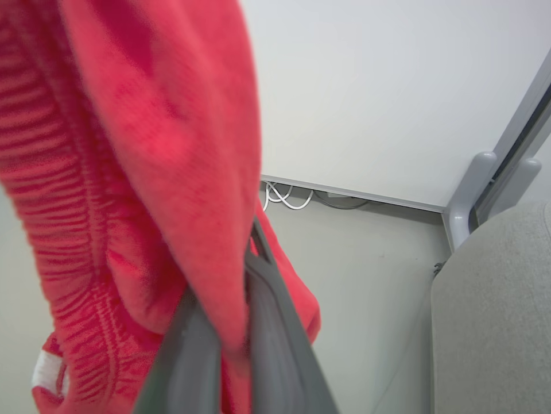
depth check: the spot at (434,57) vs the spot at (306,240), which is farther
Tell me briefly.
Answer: The spot at (306,240).
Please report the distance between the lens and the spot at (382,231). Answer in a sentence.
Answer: I'd estimate 756mm.
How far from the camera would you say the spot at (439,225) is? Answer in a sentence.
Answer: It's roughly 777mm from the lens.
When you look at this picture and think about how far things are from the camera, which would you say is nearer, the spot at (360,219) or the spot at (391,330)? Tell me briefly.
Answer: Looks like the spot at (391,330).
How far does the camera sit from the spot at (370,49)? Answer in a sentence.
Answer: It's 529mm away.
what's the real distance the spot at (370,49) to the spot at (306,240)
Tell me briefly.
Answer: ~433mm
